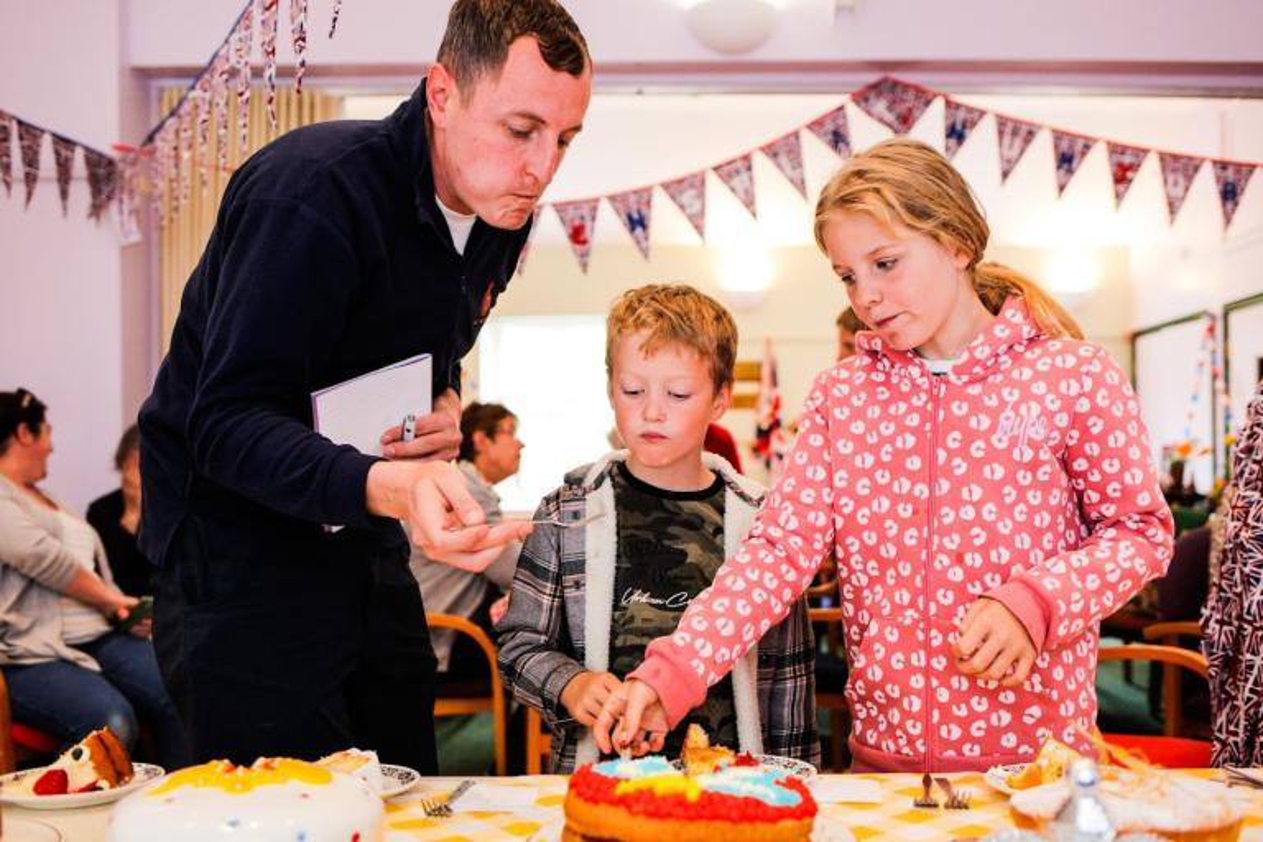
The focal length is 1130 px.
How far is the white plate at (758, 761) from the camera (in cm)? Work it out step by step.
Edges: (671, 761), (818, 774)
Actual span ≈ 17.7 cm
Apparent span = √((818 − 671)² + (774 − 761)²) = 148 px
Depth = focal length × actual span / apparent span = 1130 × 17.7 / 148 = 135.1 cm
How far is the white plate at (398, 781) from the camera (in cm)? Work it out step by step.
Edges: (381, 779), (421, 779)
Actual span ≈ 4.6 cm
Apparent span = 421 − 381 = 40 px
Depth = focal length × actual span / apparent span = 1130 × 4.6 / 40 = 129.9 cm
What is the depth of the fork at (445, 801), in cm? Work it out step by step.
Edges: (421, 809), (474, 783)
Actual span ≈ 6.5 cm
Apparent span = √((474 − 421)² + (809 − 783)²) = 59 px
Depth = focal length × actual span / apparent span = 1130 × 6.5 / 59 = 124.5 cm
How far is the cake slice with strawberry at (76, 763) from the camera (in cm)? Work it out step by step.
Edges: (31, 791), (129, 753)
Actual span ≈ 12.7 cm
Apparent span = √((129 − 31)² + (791 − 753)²) = 105 px
Depth = focal length × actual span / apparent span = 1130 × 12.7 / 105 = 136.7 cm
